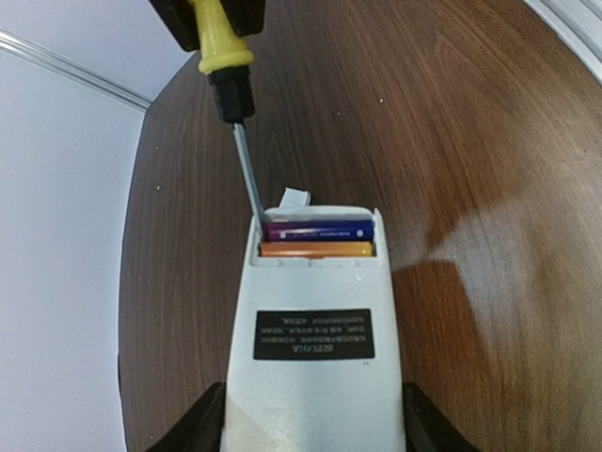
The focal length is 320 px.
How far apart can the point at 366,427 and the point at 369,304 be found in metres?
0.039

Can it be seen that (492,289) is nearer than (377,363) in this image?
No

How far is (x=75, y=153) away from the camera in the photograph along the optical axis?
0.549m

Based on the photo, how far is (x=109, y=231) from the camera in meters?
0.564

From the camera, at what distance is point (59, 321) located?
0.430 m

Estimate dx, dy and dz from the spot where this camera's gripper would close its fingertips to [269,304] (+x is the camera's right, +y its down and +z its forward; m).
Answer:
(-0.014, -0.030, 0.008)

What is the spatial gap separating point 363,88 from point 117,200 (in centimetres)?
58.0

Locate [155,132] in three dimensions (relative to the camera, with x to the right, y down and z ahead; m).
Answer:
(-0.321, -0.215, 0.586)

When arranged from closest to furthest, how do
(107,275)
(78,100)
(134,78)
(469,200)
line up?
(469,200) → (107,275) → (78,100) → (134,78)

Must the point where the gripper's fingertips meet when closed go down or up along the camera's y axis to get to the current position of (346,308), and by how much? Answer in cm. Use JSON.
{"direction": "up", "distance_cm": 2.9}

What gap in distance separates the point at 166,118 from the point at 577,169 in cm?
64.5

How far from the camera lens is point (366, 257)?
11.7 cm

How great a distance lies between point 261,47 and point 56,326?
0.572 m

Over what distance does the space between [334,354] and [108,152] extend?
0.740 metres

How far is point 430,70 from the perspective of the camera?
215mm

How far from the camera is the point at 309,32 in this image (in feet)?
1.079

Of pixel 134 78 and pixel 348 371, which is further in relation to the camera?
pixel 134 78

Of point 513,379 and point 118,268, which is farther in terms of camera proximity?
point 118,268

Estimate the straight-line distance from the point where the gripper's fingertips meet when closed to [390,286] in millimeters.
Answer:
46

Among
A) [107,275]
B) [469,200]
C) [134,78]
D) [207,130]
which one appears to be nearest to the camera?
[469,200]

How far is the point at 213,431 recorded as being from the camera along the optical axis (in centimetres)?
7.4

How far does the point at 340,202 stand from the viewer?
0.240 meters

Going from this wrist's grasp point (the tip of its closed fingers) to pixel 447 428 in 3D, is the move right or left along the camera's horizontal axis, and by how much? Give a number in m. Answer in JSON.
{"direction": "right", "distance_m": 0.033}

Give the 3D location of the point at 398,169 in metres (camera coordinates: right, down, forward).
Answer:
(0.063, -0.047, 0.216)

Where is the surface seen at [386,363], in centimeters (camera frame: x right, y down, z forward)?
(2.3, 3.8, 8.7)

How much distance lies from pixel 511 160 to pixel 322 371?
167 mm

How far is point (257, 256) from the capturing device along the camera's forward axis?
0.116 metres
